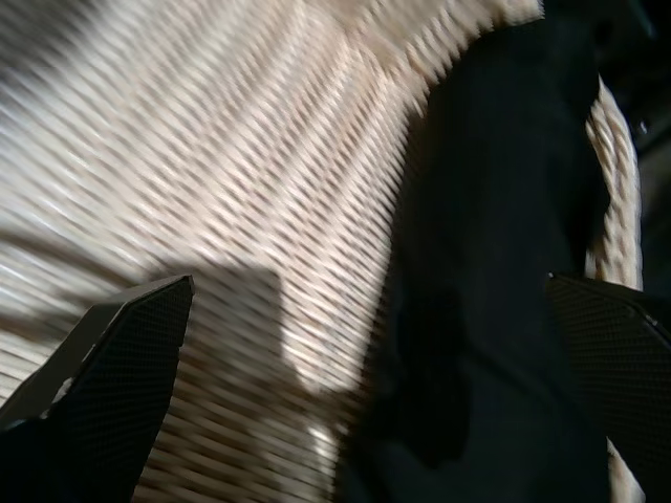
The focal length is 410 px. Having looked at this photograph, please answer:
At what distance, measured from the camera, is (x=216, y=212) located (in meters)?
0.164

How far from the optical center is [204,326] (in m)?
0.154

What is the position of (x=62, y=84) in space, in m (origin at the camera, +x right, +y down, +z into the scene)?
(-0.095, -0.058, 0.143)

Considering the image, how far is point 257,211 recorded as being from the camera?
17.3 centimetres

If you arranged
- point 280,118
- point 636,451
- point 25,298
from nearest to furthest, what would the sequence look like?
1. point 636,451
2. point 25,298
3. point 280,118

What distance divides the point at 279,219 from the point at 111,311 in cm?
10.4

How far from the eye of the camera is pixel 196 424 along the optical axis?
14.7 centimetres

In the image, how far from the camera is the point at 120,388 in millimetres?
71

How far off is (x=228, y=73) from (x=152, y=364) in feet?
0.447

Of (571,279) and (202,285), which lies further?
(202,285)

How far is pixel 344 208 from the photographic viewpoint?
0.195 meters

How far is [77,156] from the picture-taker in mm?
141

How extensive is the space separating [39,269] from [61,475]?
9.6cm

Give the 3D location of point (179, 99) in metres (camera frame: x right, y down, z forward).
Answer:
(-0.062, -0.061, 0.163)

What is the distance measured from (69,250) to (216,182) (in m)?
0.058

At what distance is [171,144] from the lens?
158 millimetres

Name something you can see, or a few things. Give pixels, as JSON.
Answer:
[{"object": "dark cloth", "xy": [503, 261]}]

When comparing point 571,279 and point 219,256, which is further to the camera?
point 219,256
